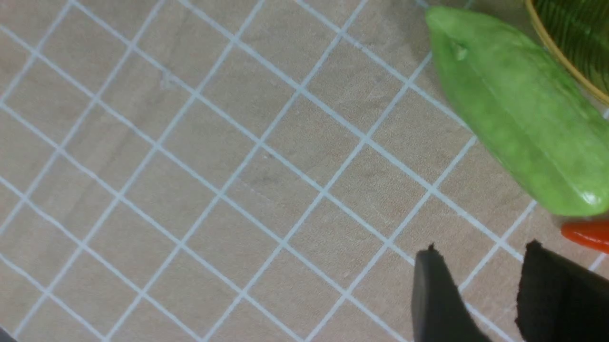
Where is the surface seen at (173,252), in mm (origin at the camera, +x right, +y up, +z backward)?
(-85, -45, -264)

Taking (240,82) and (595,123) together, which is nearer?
(595,123)

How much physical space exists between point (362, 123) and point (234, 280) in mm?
122

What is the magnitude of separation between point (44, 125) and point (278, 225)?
15.6 centimetres

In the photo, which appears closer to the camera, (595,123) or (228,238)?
(595,123)

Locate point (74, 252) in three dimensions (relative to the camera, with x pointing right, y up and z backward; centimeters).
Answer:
(-14.8, -4.6, -26.9)

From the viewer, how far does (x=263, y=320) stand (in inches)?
10.33

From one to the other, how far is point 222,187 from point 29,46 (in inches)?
5.81

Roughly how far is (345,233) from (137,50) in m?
0.166

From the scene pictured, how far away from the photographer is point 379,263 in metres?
0.255

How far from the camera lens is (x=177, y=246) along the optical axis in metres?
0.264

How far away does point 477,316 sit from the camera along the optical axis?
252mm

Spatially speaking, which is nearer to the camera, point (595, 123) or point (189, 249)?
point (595, 123)

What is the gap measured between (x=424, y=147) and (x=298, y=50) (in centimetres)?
9.3

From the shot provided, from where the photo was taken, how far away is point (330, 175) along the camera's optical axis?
0.837 feet

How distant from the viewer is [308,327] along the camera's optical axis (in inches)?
10.26

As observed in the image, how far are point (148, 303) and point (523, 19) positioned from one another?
27.7 centimetres

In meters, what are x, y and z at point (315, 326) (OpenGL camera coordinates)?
(0.001, -0.089, -0.260)

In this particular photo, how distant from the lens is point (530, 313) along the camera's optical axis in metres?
0.104

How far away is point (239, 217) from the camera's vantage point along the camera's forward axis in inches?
10.23

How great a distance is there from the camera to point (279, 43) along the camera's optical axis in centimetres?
25.4
